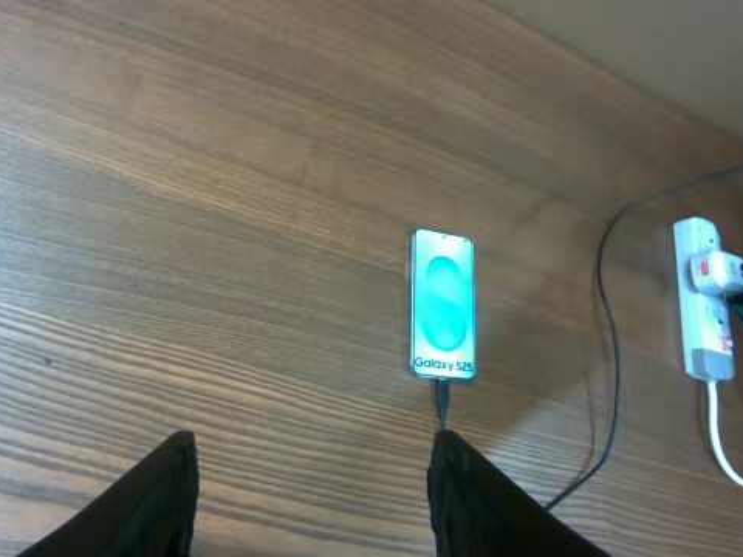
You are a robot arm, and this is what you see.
Looking down the gripper's axis, the fingertips are behind the phone @ (x=443, y=252) by 39.1 cm.
In the photo, the phone @ (x=443, y=252) is found to the right of the gripper.
